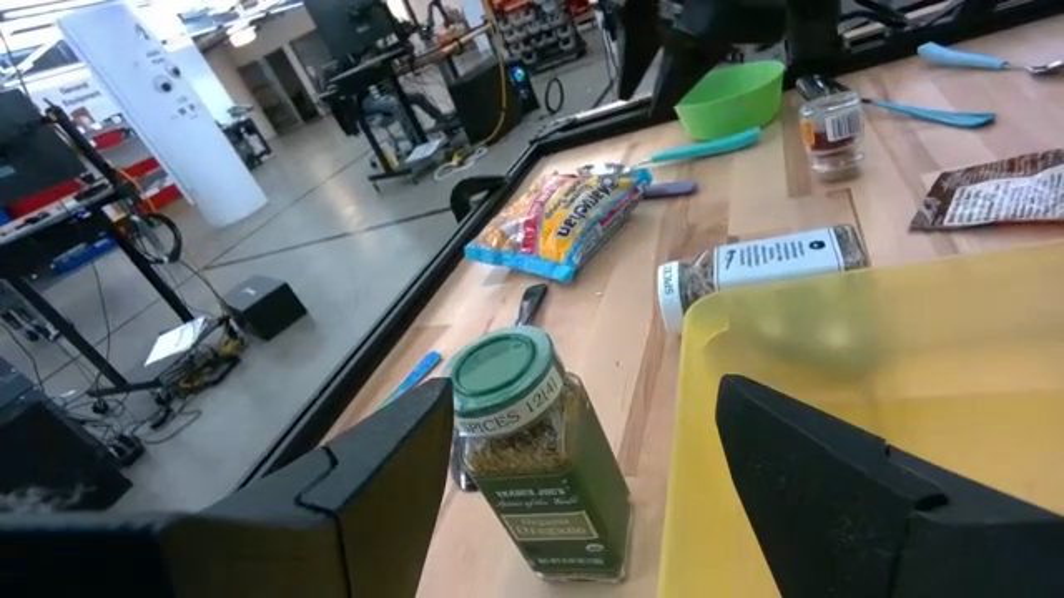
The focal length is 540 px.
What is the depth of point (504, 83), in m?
4.601
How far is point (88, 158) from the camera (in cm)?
267.6
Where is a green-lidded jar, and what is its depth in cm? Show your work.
Location: (541, 462)
Endpoints: (481, 489), (604, 434)
Apparent size = √((604 - 481)² + (489 - 434)²) = 135 px
Real size ≈ 5.3 cm
Distance from the camera = focal length · real size / apparent size = 540 · 5.3 / 135 = 21.2 cm
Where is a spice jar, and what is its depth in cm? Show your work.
Location: (828, 115)
Endpoints: (828, 95), (837, 179)
Apparent size = √((837 - 828)² + (179 - 95)²) = 84 px
Real size ≈ 6.4 cm
Distance from the camera = focal length · real size / apparent size = 540 · 6.4 / 84 = 41.1 cm
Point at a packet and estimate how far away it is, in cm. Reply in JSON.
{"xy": [552, 226], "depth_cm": 44.9}
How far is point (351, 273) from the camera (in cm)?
339.4
